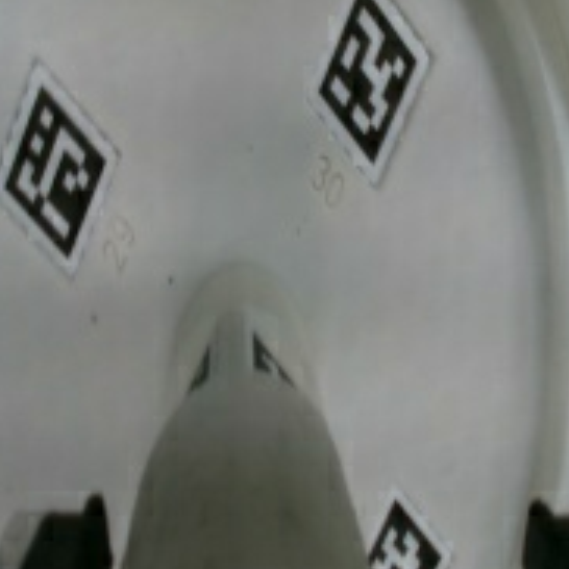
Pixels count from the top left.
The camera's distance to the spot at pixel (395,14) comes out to 13.9 centimetres.
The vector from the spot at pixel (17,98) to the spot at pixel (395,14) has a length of 10.5 centimetres.
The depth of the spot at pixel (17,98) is 13.5 centimetres.
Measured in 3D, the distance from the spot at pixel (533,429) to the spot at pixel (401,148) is 6.7 centimetres.
